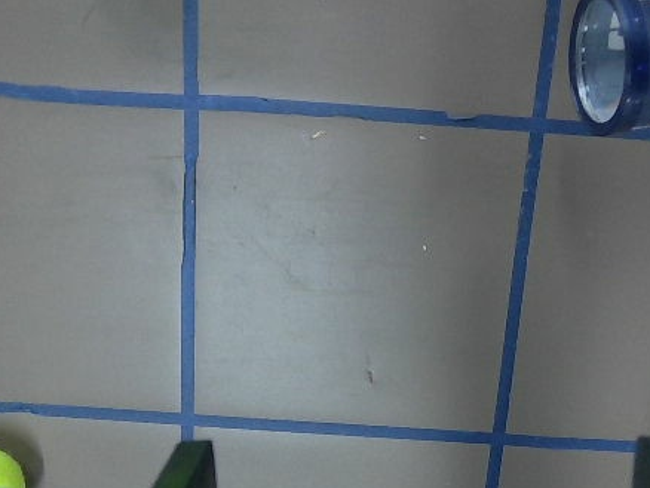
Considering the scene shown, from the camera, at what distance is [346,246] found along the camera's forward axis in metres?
0.504

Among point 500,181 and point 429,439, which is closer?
point 500,181

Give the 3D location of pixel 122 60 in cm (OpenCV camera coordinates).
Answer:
(-13.7, -12.5, 49.0)

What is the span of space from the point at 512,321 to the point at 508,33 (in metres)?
0.204

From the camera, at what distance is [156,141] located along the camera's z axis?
1.637 feet

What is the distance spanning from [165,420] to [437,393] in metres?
0.210

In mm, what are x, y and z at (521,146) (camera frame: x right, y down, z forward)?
(138, -69, 482)

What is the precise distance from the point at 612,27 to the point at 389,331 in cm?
28.1

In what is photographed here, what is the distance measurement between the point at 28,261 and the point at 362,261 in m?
0.243

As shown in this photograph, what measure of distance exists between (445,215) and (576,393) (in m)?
0.172

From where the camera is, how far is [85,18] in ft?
1.597

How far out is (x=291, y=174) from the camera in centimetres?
49.7

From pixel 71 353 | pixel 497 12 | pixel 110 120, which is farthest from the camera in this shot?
pixel 71 353

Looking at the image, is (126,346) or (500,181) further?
(126,346)

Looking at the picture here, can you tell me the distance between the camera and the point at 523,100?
476 mm

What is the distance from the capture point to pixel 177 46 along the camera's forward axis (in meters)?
0.486

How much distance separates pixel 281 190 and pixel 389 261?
3.66 inches

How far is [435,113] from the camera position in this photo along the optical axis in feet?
1.581

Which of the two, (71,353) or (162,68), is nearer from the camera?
(162,68)

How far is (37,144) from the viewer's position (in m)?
0.504

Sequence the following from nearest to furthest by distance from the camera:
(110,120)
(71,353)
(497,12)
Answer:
1. (497,12)
2. (110,120)
3. (71,353)

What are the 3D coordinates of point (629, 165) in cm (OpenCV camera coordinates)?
(21.5, -5.6, 47.9)

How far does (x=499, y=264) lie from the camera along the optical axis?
49.8cm
